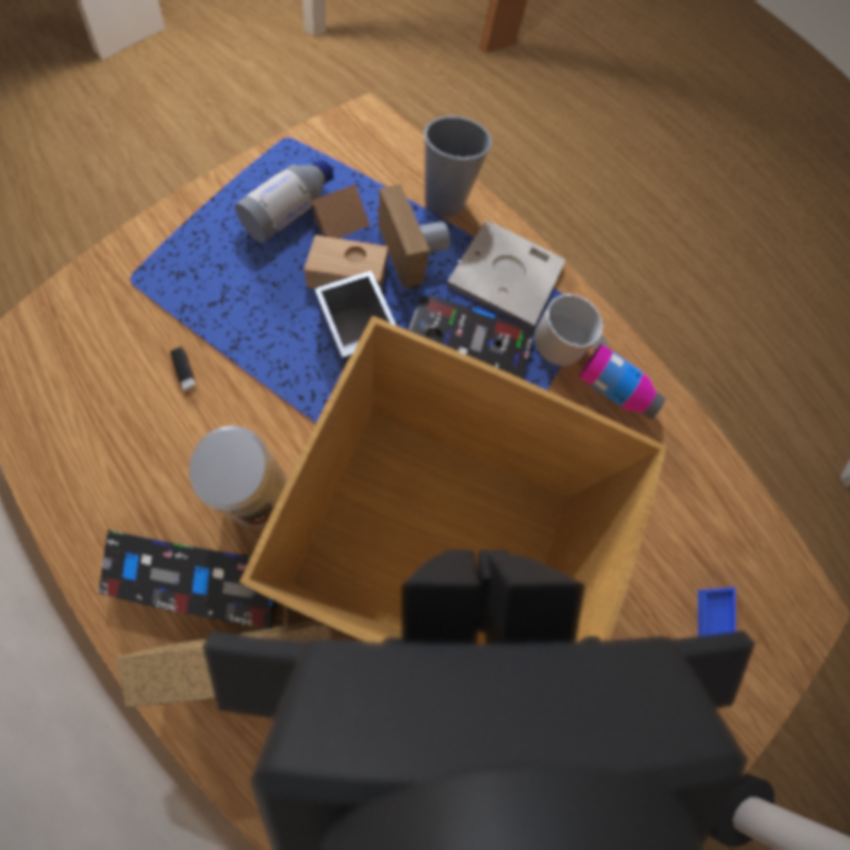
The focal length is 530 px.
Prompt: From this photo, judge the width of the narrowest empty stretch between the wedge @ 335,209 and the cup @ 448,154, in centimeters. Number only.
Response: 7.5

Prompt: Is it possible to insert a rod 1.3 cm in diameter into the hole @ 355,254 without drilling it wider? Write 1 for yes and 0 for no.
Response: 1

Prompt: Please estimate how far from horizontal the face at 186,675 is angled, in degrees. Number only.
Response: 0

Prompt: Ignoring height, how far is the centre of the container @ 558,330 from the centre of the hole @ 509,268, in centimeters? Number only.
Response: 10.2

